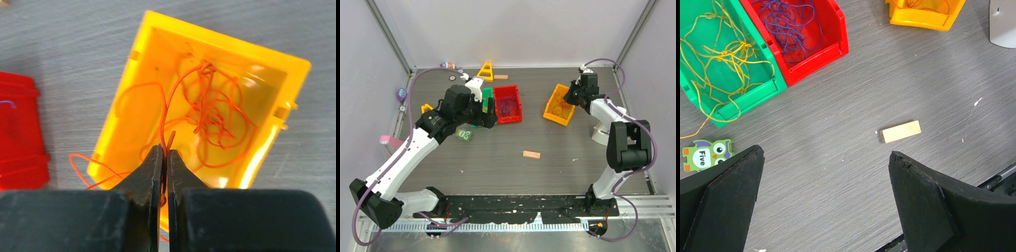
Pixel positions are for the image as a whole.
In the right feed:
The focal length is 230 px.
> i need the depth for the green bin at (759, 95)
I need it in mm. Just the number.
332
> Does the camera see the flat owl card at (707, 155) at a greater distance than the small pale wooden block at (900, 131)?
Nope
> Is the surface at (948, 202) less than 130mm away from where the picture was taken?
Yep
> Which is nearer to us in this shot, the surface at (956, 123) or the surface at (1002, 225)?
surface at (1002, 225)
